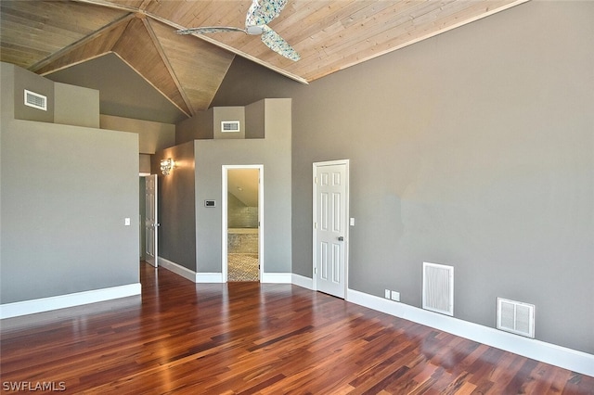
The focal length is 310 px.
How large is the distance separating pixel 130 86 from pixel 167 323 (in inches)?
213

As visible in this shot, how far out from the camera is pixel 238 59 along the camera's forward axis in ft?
21.9

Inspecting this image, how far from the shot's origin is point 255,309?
4383 millimetres

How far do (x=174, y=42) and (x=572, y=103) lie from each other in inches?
237

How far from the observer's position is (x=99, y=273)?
477 centimetres

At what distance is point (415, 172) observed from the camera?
13.0 ft

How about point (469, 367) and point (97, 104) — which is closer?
point (469, 367)

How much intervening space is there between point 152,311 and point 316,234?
2705 mm

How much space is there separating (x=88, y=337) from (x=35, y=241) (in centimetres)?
171

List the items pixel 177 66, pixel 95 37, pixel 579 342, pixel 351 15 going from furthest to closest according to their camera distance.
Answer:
pixel 177 66 > pixel 95 37 > pixel 351 15 > pixel 579 342

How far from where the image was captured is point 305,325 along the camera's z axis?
151 inches

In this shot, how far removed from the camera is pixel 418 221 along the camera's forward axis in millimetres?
3930

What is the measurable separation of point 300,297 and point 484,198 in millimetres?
2953

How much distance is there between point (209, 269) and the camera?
19.0 feet

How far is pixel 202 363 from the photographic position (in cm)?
294

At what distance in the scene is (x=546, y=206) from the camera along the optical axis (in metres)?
2.98

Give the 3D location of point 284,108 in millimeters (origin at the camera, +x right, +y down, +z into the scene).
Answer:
(-230, -1645, 5754)

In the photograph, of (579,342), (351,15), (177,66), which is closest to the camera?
(579,342)

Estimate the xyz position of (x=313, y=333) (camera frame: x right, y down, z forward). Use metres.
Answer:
(0.19, 1.58, 3.63)

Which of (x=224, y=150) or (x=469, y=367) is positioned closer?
(x=469, y=367)

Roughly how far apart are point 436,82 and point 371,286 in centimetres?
280

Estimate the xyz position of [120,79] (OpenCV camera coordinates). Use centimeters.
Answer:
(-380, -254, 673)

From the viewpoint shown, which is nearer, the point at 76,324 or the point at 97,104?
the point at 76,324
